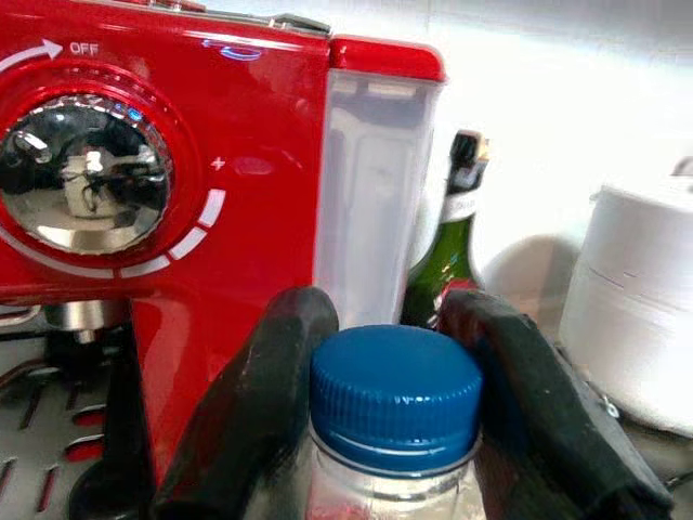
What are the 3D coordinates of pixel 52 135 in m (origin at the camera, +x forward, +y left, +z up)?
(0.128, 0.087, 0.036)

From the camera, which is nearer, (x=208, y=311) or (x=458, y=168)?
(x=208, y=311)

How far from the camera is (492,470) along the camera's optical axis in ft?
0.234

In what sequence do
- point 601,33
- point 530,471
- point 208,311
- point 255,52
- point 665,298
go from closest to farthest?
point 530,471 < point 255,52 < point 208,311 < point 665,298 < point 601,33

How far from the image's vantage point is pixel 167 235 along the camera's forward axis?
15.6cm

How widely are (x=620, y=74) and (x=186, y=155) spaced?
0.506 meters

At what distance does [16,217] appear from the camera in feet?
0.435

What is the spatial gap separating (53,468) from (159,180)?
214mm

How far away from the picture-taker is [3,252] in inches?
5.68

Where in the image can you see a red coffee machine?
(131,184)

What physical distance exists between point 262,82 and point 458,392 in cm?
12.2

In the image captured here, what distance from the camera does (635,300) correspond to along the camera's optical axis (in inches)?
13.27

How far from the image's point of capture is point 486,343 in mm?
76

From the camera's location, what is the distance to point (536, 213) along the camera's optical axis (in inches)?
19.59

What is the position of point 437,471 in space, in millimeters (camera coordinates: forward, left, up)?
(69, -14, -33)

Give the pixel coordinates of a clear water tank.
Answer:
[374, 195]

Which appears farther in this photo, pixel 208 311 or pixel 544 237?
pixel 544 237

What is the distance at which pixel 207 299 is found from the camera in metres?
0.175

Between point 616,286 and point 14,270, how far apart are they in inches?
15.25
